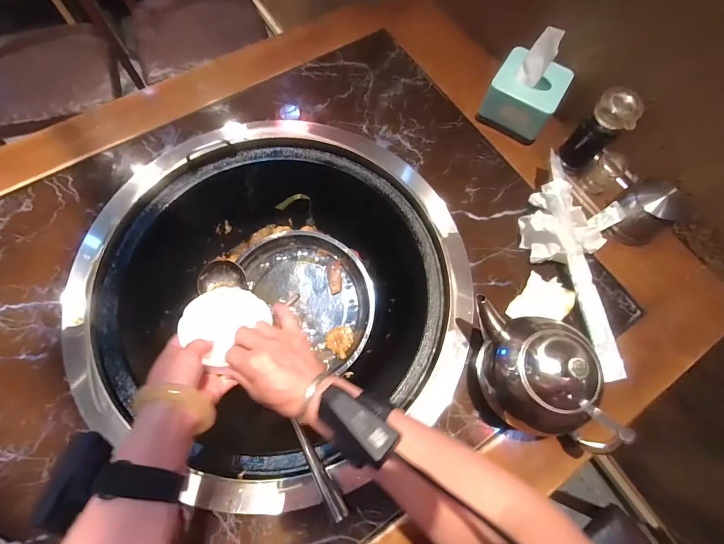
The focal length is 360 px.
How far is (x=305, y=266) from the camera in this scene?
66.8 centimetres

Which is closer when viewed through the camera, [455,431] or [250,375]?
[250,375]

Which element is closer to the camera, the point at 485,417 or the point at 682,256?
the point at 485,417

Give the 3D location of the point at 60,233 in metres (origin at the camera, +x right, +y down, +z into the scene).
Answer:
(-0.464, -0.059, 0.555)

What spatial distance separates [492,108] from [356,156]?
0.248m

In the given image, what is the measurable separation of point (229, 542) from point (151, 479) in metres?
0.207

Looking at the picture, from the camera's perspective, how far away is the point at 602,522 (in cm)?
79.2

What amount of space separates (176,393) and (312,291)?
33.8cm

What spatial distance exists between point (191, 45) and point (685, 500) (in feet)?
6.368

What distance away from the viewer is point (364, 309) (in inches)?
24.68

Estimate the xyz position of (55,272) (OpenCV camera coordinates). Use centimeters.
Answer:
(-45.3, 0.0, 53.3)

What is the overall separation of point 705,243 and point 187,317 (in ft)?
2.579

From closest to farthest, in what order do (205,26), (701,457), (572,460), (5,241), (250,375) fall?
(250,375) < (572,460) < (5,241) < (701,457) < (205,26)

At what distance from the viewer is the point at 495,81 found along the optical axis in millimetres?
609

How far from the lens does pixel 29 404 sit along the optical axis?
1.555 feet

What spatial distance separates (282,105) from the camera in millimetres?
654

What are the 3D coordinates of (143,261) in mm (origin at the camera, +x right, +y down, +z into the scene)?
(-355, -17, 584)

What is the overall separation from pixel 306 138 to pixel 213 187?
0.187 metres

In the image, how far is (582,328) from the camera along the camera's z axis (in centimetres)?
54.0

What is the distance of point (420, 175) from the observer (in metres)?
0.614

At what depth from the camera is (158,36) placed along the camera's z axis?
3.588 ft

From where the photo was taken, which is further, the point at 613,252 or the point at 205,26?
the point at 205,26

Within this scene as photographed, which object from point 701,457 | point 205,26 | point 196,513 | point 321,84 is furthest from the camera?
point 205,26
